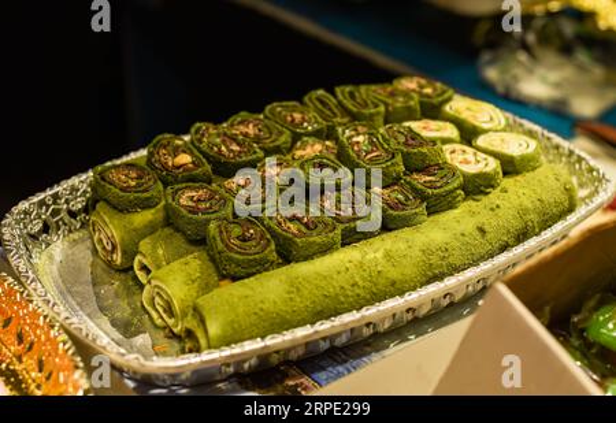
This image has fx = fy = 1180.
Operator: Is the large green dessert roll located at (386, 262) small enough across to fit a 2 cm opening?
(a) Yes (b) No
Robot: b
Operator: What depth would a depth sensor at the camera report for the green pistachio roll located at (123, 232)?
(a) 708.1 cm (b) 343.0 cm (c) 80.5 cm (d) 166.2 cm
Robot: c
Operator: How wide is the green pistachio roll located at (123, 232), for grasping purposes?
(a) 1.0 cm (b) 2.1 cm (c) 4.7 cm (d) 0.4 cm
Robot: c
